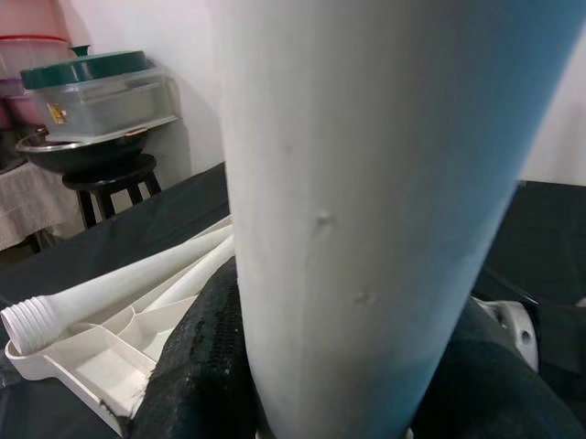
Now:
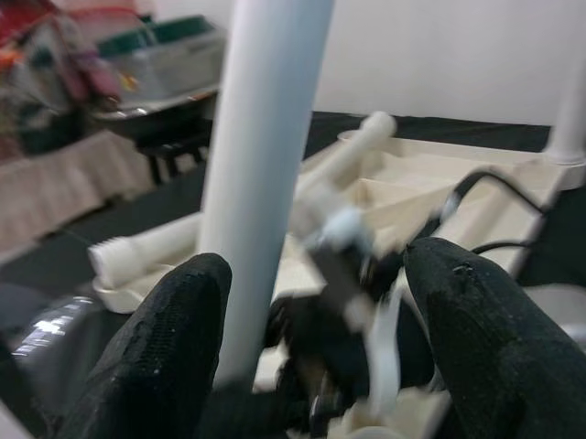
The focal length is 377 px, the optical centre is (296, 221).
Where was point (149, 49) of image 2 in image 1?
[83, 83]
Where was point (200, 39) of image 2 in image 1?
[139, 76]
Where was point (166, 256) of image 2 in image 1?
[93, 314]
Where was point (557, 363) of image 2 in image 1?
on the gripper
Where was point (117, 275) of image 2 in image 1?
[33, 339]
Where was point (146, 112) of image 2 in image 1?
[76, 146]
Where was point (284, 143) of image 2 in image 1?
moved
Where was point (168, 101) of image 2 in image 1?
[102, 136]
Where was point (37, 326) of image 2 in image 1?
out of view
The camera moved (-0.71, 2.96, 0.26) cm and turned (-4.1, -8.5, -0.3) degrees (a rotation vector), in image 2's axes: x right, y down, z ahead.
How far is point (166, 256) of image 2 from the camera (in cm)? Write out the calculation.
Match in image 1: (93, 314)
Lens distortion: small
With the camera's turn undone = (93, 314) rotated by (4.1, 8.5, 0.3) degrees = (162, 280)
Shift in y = 280 - 256 = 24 px
Pixels from centre = 280 - 221 = 59 px
Depth = (focal length * move down - pixels from centre * move ahead) / shift = (377 * 2.96 - 59 * 0.26) / 24 = (1115.92 - 15.34) / 24 = 1100.58 / 24 = 45.9 cm
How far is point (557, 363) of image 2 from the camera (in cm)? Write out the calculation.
Match in image 1: it moves with the camera, so can't triangulate
Depth: about 5.7 cm
